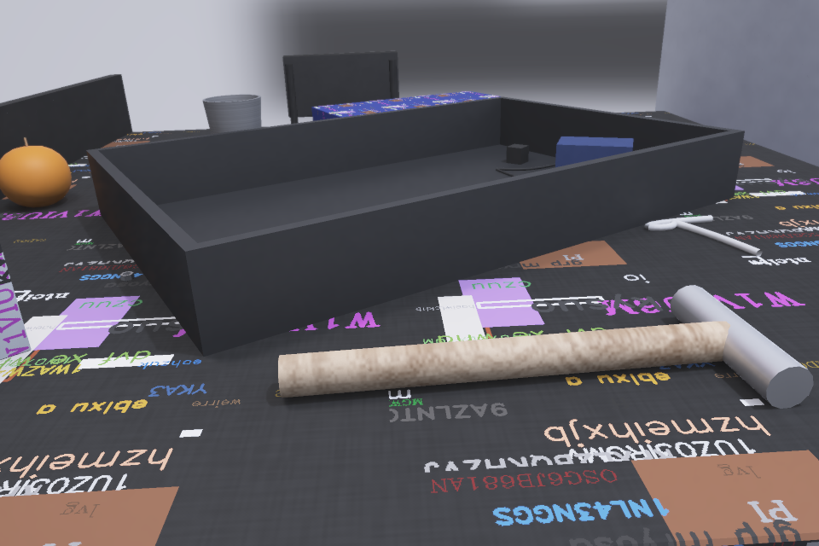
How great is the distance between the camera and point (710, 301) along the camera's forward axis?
422mm

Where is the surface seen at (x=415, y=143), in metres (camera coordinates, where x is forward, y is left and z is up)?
(0.934, -0.008, 0.188)

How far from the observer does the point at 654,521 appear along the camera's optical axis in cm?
28.1

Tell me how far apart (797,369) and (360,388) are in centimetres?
23.9

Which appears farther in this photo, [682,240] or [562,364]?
[682,240]

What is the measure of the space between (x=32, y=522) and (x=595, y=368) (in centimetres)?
30.3

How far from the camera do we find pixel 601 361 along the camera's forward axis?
38.2 centimetres

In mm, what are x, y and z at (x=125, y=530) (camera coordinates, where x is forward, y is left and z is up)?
(287, 126, -115)

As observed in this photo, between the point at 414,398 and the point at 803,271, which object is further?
the point at 803,271

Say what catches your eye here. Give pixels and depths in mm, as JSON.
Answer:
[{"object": "cube", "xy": [517, 153], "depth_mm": 889}]

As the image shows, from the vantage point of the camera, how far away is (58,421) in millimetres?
365

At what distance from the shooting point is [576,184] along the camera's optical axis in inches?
22.68

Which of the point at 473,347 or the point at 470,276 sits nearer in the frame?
the point at 473,347

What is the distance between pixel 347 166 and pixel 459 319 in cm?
47.0

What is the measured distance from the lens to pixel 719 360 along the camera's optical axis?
39.5cm

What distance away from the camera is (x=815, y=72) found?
11.770ft

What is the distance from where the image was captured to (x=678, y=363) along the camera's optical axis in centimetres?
39.3

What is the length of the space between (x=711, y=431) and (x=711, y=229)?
347 mm
